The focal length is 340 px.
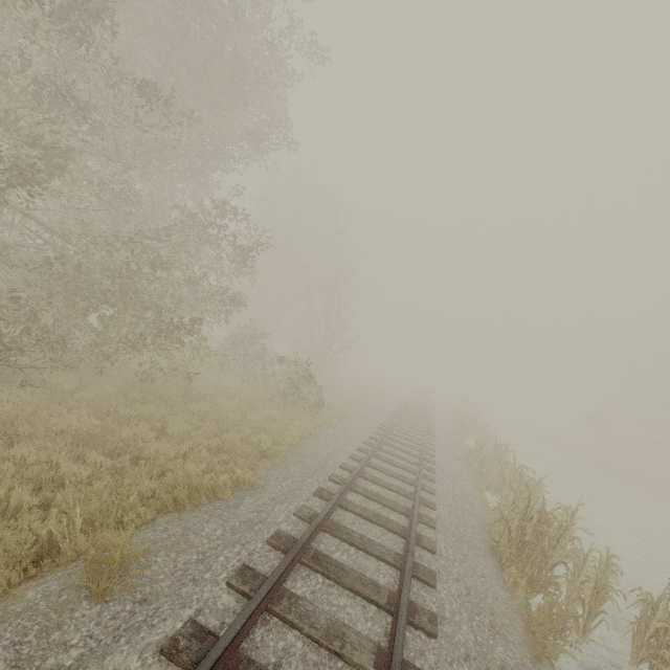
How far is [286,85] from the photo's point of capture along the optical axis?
45.7ft

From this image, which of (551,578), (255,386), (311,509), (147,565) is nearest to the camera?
(147,565)

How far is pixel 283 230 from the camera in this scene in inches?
1077

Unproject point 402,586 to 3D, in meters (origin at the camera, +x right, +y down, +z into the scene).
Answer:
(0.92, 3.44, 4.57)

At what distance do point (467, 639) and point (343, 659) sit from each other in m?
2.03

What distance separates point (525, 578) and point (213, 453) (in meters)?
7.39

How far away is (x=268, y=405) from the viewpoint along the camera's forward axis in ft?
46.2

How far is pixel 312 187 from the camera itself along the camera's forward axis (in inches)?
1218

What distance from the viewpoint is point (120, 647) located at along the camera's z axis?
299 centimetres

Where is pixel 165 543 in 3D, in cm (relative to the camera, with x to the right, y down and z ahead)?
(-226, 280, 448)

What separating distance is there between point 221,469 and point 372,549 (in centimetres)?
350

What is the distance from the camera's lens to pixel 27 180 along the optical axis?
6.08 metres

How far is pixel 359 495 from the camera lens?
24.5 ft

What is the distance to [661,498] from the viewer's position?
25062 millimetres

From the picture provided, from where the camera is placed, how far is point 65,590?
3.45m

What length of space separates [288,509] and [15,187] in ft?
25.2

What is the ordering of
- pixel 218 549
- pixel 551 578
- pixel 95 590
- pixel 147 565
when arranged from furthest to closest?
1. pixel 551 578
2. pixel 218 549
3. pixel 147 565
4. pixel 95 590

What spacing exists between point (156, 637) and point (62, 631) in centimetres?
83

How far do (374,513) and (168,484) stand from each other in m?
4.00

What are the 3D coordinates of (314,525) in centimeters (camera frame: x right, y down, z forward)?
(-33, 303, 534)

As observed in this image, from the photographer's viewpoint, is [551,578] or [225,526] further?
[551,578]

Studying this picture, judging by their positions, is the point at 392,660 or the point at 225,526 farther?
the point at 225,526

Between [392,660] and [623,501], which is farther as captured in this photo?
[623,501]
